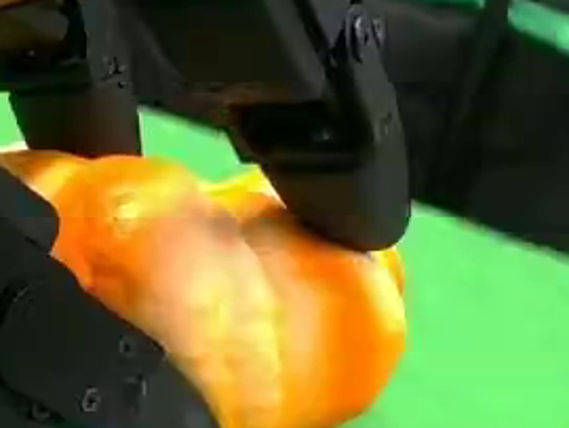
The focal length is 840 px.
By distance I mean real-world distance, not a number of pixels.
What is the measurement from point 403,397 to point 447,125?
547 millimetres

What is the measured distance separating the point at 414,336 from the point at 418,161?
1.680ft

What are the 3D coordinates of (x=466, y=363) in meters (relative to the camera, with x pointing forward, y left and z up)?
(0.293, -0.063, -0.052)

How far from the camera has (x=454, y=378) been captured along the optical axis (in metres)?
0.280

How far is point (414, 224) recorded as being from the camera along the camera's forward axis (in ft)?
1.461

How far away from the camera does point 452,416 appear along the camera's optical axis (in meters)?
0.254

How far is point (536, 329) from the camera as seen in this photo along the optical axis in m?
0.340

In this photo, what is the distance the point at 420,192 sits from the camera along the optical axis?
809 millimetres

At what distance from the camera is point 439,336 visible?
310mm

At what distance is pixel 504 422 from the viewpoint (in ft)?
0.853

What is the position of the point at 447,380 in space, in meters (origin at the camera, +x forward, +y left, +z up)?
(0.277, -0.053, -0.054)

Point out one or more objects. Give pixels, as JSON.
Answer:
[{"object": "roll", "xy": [253, 300]}]

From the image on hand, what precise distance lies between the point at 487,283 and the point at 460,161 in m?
0.425

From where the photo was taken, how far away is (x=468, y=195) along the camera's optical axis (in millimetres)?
811
